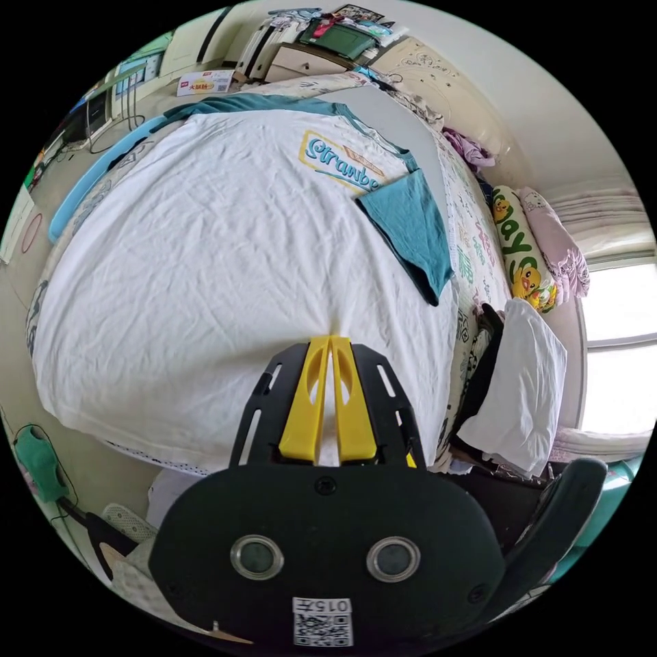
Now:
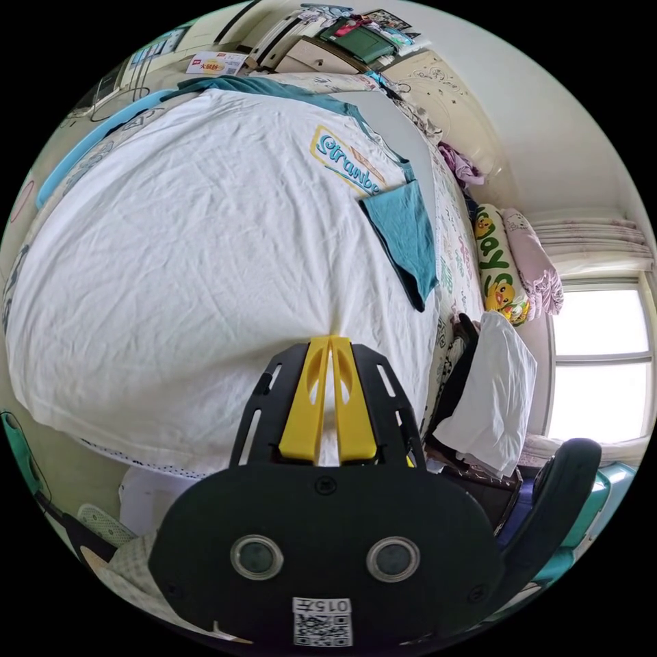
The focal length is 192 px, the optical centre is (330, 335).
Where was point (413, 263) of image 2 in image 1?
[423, 256]
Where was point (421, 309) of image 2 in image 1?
[435, 303]
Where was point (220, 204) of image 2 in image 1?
[212, 226]
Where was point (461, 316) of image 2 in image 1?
[484, 306]
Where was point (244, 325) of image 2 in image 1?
[243, 335]
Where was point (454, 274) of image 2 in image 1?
[473, 262]
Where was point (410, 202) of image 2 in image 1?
[414, 193]
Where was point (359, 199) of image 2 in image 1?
[355, 198]
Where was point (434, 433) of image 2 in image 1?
[459, 433]
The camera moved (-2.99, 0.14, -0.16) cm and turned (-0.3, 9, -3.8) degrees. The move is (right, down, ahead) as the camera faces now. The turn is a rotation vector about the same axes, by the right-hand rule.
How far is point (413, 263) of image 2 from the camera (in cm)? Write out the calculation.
In image 1: (423, 256)
Lens distortion: too large to triangulate
Depth ≈ 31.3 cm
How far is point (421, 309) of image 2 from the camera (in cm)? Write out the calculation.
In image 1: (435, 303)
Lens distortion: too large to triangulate
Depth ≈ 30.7 cm
